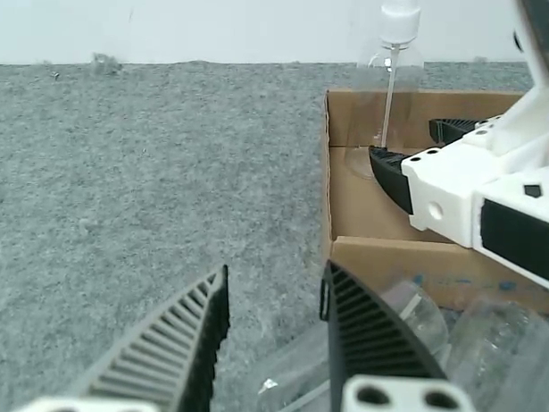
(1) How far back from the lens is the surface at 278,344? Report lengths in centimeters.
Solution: It's roughly 19.9 cm from the lens.
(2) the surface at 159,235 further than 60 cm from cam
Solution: No.
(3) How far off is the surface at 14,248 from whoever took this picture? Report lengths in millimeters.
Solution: It's 242 mm away.
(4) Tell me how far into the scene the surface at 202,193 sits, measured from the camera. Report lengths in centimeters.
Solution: The depth is 26.1 cm.
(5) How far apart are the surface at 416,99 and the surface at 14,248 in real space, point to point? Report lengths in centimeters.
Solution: roughly 28.3 cm
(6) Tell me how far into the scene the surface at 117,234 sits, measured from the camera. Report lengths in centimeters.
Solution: Looks like 24.5 cm.
